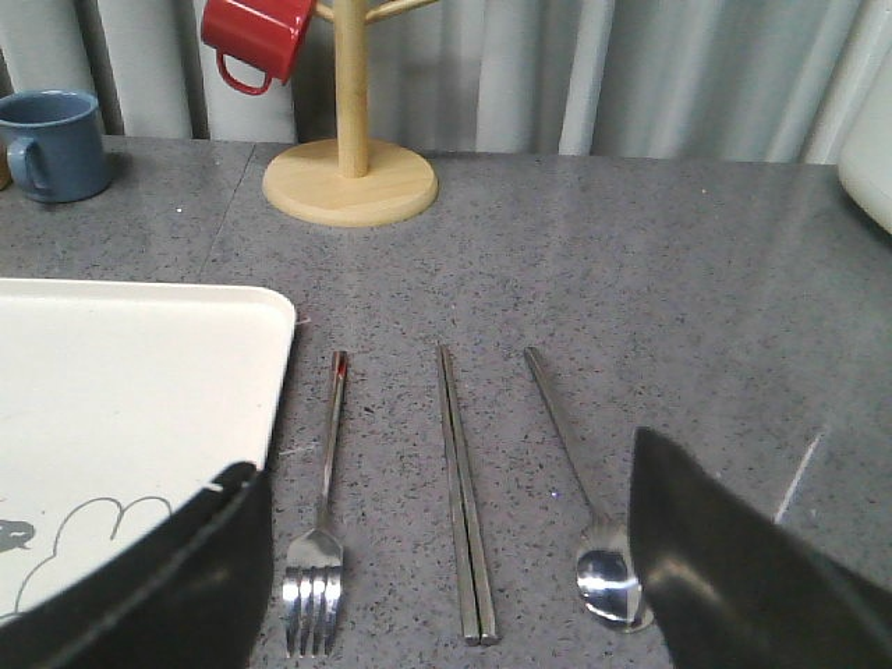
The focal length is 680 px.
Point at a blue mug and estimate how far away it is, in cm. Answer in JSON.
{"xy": [48, 126], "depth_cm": 50.6}
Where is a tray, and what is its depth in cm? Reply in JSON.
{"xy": [141, 389], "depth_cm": 38.4}
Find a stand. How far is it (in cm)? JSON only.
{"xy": [351, 180], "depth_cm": 58.1}
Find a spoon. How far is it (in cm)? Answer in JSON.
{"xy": [608, 584], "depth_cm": 30.3}
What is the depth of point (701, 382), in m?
0.419
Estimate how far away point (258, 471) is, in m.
0.108
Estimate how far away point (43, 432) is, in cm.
35.6
